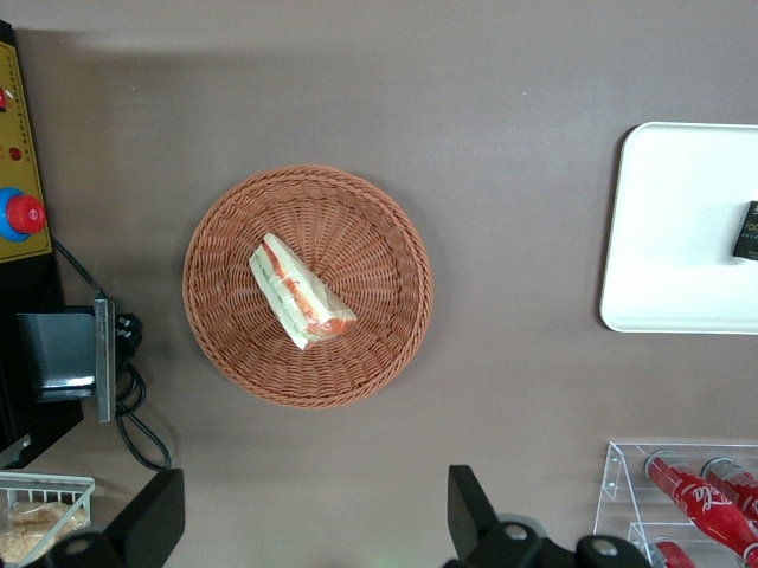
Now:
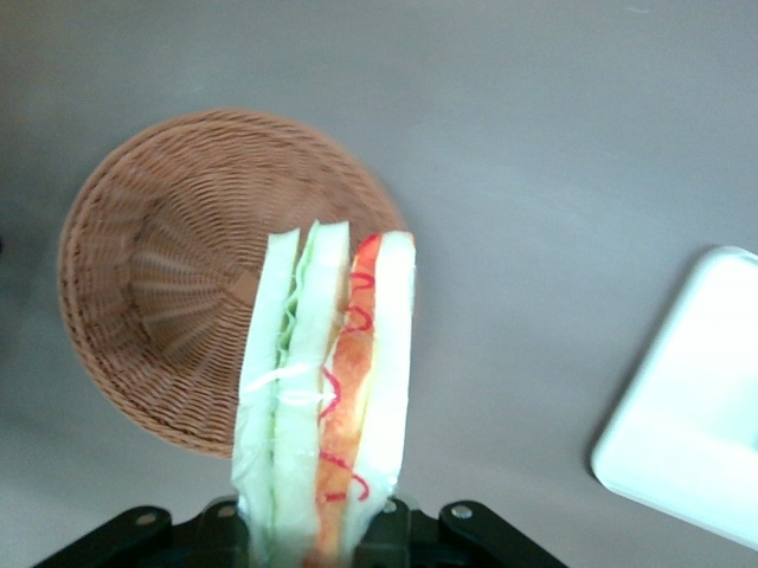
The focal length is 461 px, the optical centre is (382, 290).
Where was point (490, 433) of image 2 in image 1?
[520, 326]
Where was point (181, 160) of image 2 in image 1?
[237, 219]
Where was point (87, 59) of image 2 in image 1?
[150, 177]
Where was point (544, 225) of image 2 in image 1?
[499, 162]
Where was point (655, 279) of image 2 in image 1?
[597, 168]
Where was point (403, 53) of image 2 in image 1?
[353, 85]
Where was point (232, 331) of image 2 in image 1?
hidden
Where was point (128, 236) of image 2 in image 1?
[220, 283]
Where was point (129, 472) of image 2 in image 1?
[280, 444]
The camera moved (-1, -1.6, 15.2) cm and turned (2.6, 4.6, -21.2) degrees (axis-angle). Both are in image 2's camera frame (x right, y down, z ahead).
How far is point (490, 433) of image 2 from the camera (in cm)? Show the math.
In image 1: (520, 326)
Lens distortion: small
Without the rotation = (520, 326) rotated by (-2.6, -4.6, 21.2) degrees = (456, 386)
Parallax in y = 386 - 433 = -47 px
Pixels from centre = 386 - 290 = 96 px
Depth = (focal length · move down - pixels from centre · move ahead) / parallax = (461 · (-1.6) - 96 · 15.2) / (-47) = (-737.6 - 1459.2) / (-47) = -2196.8 / (-47) = 46.7 cm
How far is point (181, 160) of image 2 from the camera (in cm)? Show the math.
In image 1: (237, 219)
Lens distortion: small
Without the rotation = (237, 219) rotated by (-2.6, -4.6, 21.2) degrees = (230, 183)
Parallax in x = 230 - 181 = 49 px
Pixels from centre = 230 - 382 = -152 px
Depth = (focal length · move right - pixels from centre · move ahead) / parallax = (461 · (-1) - (-152) · 15.2) / 49 = (-461 - (-2310.4)) / 49 = 1849.4 / 49 = 37.7 cm
